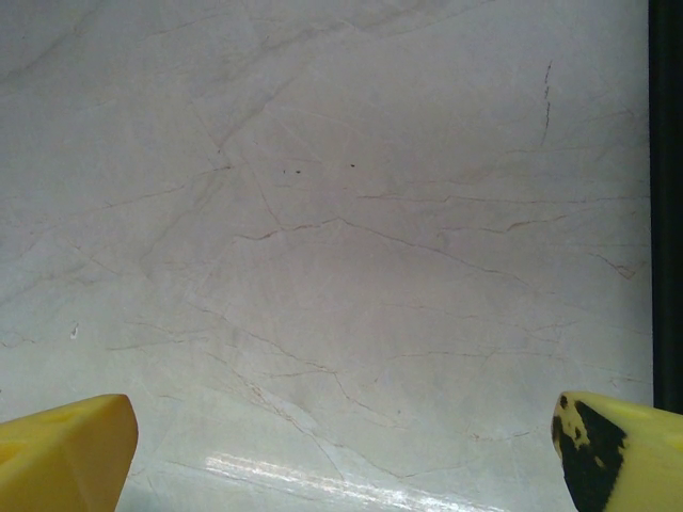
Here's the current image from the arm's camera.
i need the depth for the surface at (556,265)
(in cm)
20.3 cm

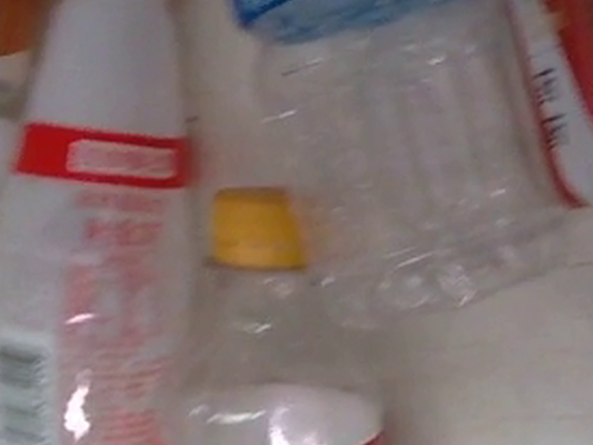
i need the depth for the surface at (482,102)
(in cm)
17.4 cm

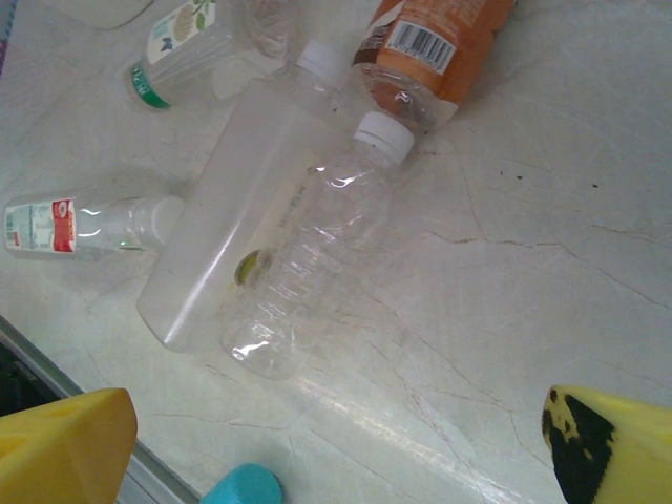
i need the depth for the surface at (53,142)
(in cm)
46.4 cm

